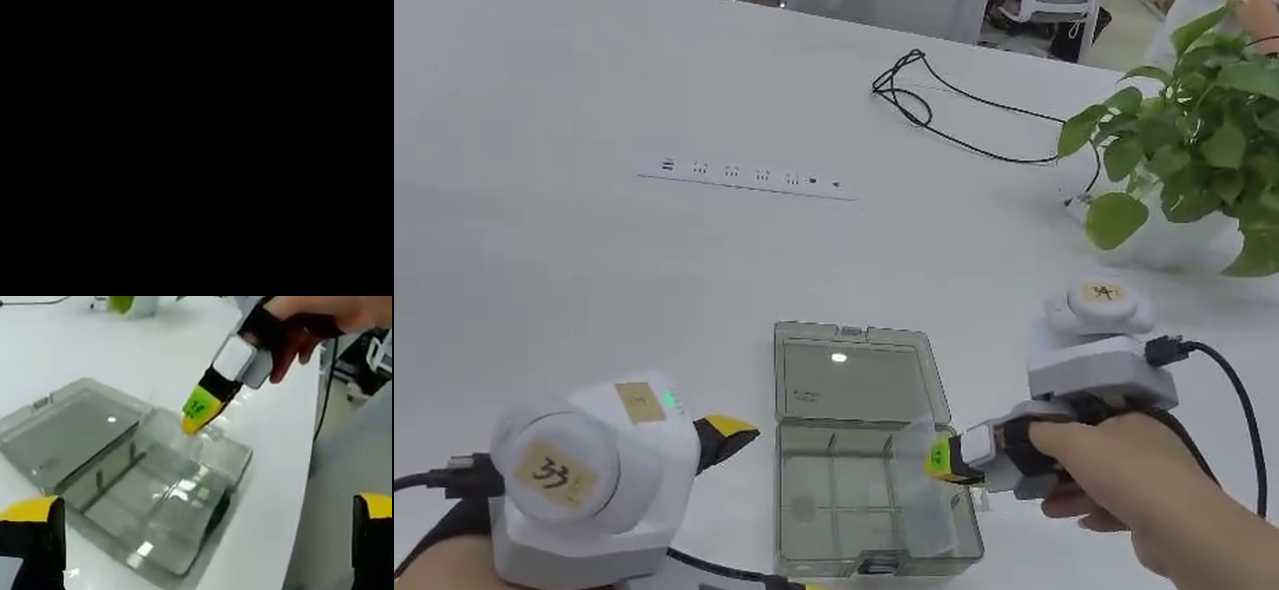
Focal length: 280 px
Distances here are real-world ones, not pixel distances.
> Determine the distance from point column 275, row 410 to point column 372, row 400.
Roughly 0.168 metres.
> Determine the distance from point column 307, row 566 to point column 192, row 371.
Roughly 0.373 metres.
> Determine the distance from point column 52, row 481 to point column 235, row 334.
Roughly 0.190 metres.
> Depth check: which is nearer the camera, point column 372, row 400 or point column 275, row 410?
Point column 372, row 400.
> Out of point column 350, row 374 and point column 52, row 481, which is closer in?
Point column 52, row 481.
